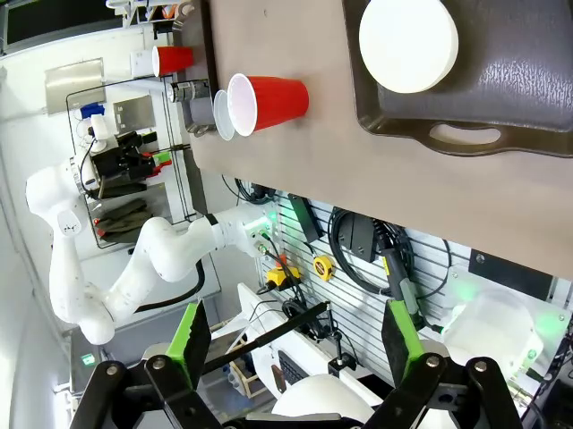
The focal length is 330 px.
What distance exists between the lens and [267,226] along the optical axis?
3.351ft

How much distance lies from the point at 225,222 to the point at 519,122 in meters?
0.855

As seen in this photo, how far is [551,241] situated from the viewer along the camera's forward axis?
24.8cm

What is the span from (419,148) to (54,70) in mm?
3903

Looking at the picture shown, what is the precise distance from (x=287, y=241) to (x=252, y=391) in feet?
8.113

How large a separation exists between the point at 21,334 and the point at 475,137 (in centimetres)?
400.5

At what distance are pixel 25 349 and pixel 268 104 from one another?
3.792 metres

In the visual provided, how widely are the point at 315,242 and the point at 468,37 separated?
680 millimetres

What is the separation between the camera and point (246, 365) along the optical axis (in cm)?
285.4

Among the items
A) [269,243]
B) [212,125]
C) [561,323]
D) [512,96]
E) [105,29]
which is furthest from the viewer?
[105,29]

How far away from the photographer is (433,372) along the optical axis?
8.4 cm

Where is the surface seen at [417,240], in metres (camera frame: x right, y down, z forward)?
(0.239, 0.037, 0.582)

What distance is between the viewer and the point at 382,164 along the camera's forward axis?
418 mm

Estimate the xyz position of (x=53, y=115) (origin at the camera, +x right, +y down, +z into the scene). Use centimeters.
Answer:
(-267.6, -119.0, 283.4)

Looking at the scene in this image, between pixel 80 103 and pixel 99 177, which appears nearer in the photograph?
pixel 99 177

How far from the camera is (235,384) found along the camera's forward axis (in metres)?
3.023

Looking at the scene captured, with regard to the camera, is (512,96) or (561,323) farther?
(561,323)

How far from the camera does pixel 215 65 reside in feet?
2.402

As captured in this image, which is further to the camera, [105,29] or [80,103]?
[80,103]

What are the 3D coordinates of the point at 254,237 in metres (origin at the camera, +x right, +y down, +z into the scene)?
(-0.115, 0.051, 1.024)

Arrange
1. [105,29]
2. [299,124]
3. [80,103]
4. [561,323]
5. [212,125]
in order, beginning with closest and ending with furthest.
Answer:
[561,323], [299,124], [212,125], [105,29], [80,103]

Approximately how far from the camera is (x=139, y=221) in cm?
402.8

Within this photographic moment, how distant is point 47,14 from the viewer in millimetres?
2124
